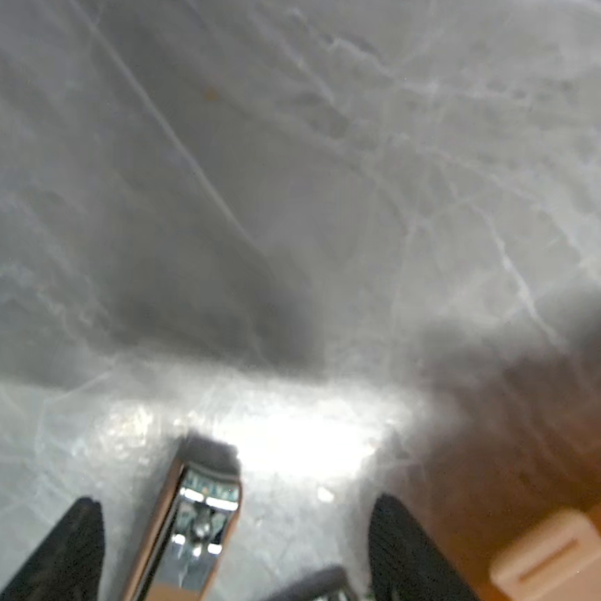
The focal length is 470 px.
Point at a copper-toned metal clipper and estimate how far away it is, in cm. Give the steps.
Position in the image: (187, 559)
Opposite edges: (139, 549), (213, 578)
Size in pixels = sqrt((213 - 139)**2 + (578 - 549)**2) = 79 px
Actual size ~ 2.1 cm
Depth = focal length * actual size / size in pixels = 470 * 2.1 / 79 = 12.5 cm
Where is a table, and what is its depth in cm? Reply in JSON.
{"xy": [287, 436], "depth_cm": 12.2}
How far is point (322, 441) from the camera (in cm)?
12.2
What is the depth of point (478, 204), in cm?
10.9
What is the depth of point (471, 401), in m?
0.120
